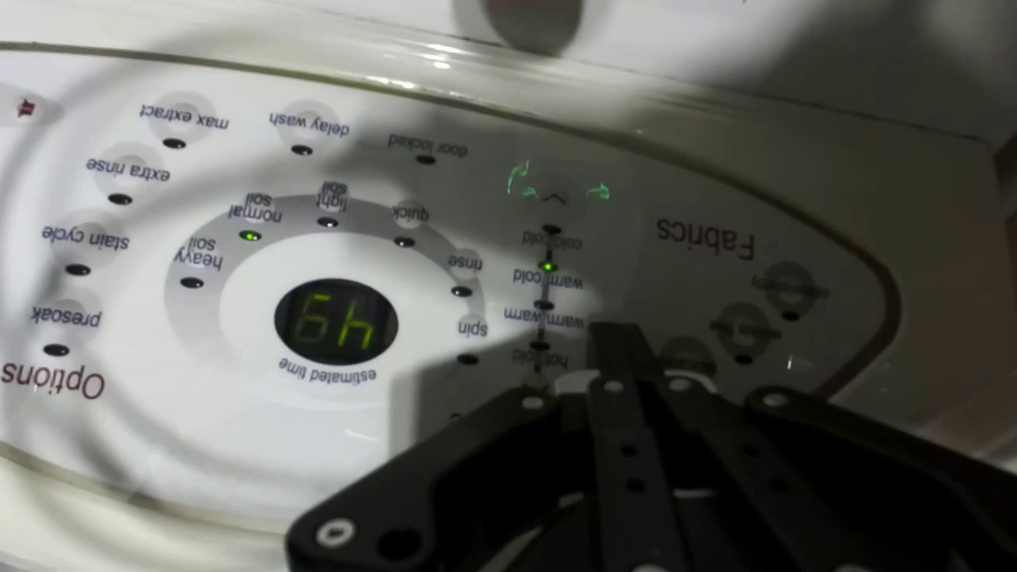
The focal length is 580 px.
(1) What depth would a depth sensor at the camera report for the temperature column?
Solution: ~0.176 m
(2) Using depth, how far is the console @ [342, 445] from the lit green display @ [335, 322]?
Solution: ~0.034 m
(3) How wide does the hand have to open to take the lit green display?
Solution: ~0.034 m
